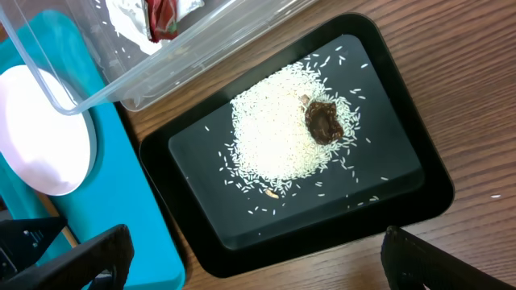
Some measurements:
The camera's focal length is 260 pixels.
[request] The gripper needs to line up with the black tray at pixel 240,242; what side-to-side move does that take?
[1] 20 millimeters to the left [2] 20 millimeters to the right
[reply] [1]
[request] From the fingertips, how far forward (along the gripper axis) is the black tray at pixel 240,242?
[1] 102 millimeters [2] 58 millimeters [3] 178 millimeters
[reply] [3]
[request] In camera terms, does the TCP go up or down to point at the black tray at pixel 240,242?
[1] up [2] down
[reply] [2]
